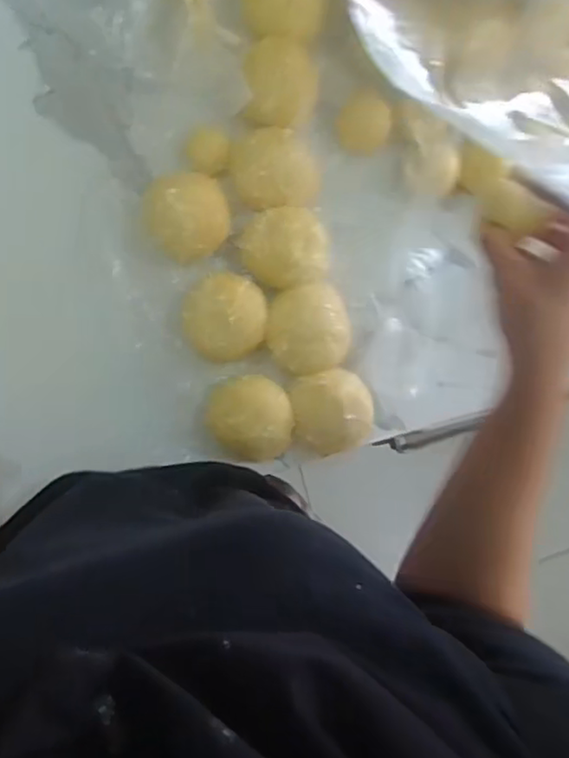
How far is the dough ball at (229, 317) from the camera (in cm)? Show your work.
Endpoints: (223, 272), (223, 362)
Actual size ~ 7.1 cm
Apparent size = 362 - 272 = 90 px
Focal length ~ 640 px
Distance from the camera = focal length * actual size / apparent size = 640 * 7.1 / 90 = 50.5 cm
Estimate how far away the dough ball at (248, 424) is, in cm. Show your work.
Endpoints: (203, 418), (293, 418)
Actual size ~ 7.1 cm
Apparent size = 293 - 203 = 90 px
Distance from the camera = focal length * actual size / apparent size = 640 * 7.1 / 90 = 50.5 cm
